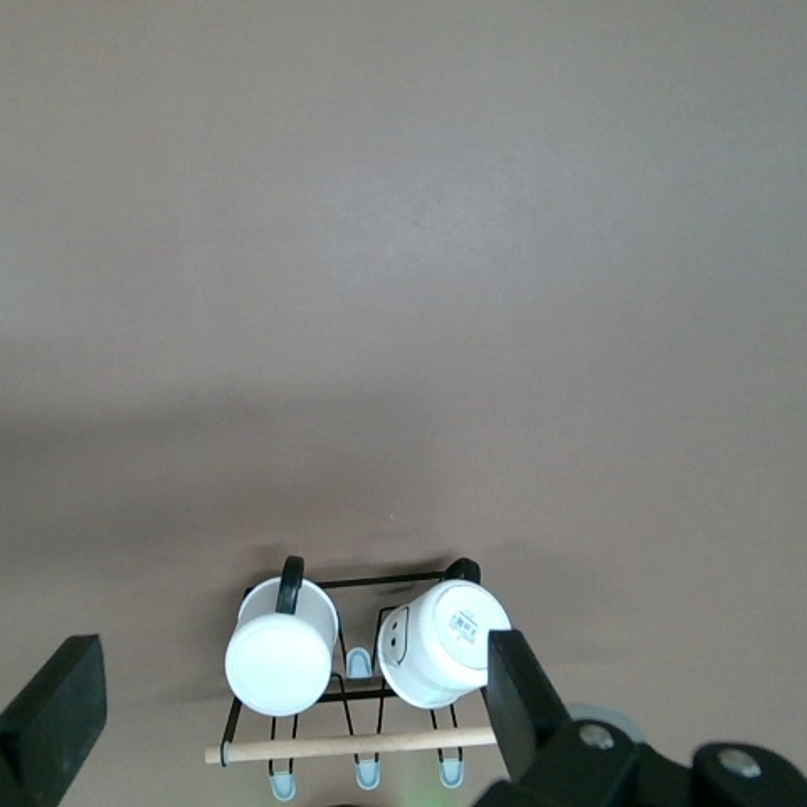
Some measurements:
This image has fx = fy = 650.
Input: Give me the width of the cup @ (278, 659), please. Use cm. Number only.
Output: 8.0
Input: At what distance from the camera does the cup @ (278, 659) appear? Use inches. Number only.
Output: 20.2
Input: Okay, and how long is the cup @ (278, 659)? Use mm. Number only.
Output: 114
